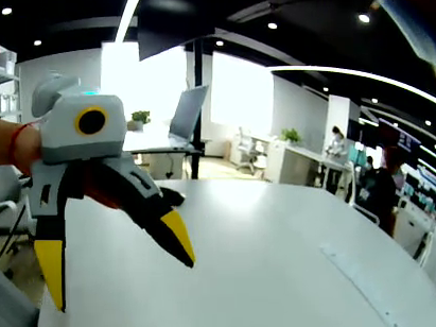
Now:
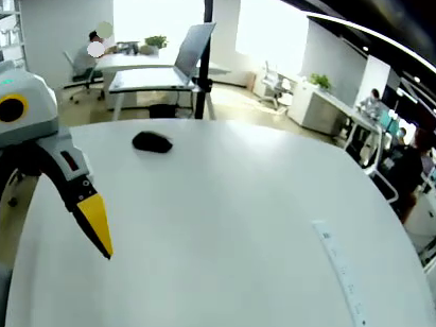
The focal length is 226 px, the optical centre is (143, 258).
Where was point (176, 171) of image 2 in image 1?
[193, 218]
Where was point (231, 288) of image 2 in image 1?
[273, 303]
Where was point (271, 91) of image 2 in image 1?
[246, 157]
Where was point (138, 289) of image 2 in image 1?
[189, 314]
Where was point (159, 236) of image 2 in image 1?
[196, 268]
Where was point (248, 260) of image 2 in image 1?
[279, 280]
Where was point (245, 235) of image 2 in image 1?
[269, 261]
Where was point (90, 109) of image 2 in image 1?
hidden
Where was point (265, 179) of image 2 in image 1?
[270, 219]
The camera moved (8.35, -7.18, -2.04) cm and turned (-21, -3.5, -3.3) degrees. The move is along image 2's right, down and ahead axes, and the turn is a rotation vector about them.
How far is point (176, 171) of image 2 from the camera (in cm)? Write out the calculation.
Match in image 1: (193, 218)
Lens distortion: too large to triangulate
Depth by eye ≈ 44.8 cm
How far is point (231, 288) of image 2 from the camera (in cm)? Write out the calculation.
Match in image 1: (273, 303)
Lens distortion: too large to triangulate
Depth by eye ≈ 30.8 cm
